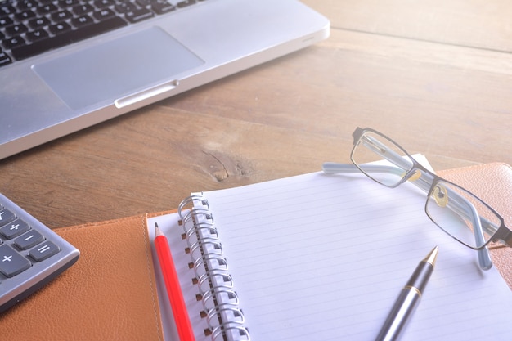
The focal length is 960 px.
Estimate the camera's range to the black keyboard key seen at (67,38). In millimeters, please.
679mm
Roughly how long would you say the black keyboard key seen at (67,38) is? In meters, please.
0.084m
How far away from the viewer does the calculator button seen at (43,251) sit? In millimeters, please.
515mm
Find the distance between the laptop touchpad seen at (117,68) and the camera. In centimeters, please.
65.9cm
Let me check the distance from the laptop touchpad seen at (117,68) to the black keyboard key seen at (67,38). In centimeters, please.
5.0cm
